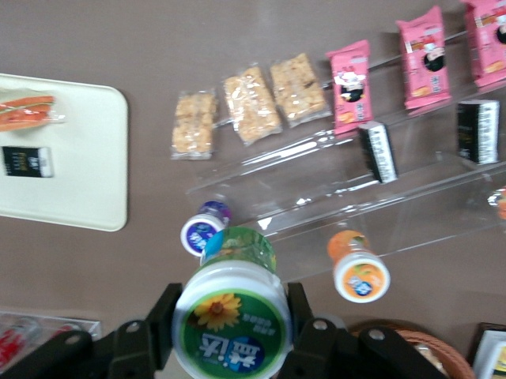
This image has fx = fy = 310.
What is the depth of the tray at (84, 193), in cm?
58.3
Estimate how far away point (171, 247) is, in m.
0.590
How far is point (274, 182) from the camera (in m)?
0.540
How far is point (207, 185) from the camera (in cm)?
55.2
